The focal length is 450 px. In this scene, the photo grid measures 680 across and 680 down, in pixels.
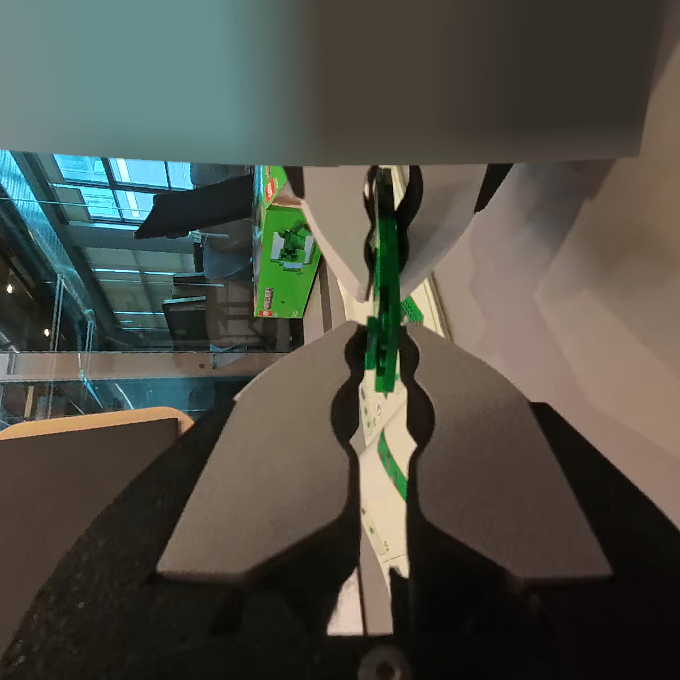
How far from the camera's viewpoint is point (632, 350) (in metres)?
0.133

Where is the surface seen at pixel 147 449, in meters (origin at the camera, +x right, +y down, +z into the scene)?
(-0.198, 0.117, 0.496)

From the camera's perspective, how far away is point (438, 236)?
6.56 inches

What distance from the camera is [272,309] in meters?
0.717

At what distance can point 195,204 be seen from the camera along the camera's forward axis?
4.376ft

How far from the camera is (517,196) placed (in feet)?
0.630

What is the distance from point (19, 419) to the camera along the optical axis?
12.518 feet

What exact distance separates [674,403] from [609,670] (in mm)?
99

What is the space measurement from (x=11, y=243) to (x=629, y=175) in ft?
19.057

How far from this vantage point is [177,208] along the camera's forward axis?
132.6cm

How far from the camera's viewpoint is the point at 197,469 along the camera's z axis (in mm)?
81

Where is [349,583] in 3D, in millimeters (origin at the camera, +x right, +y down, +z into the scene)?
(13, 244, 445)

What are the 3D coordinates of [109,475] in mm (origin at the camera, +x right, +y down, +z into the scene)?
(-233, 142, 489)

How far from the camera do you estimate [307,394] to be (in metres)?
0.098
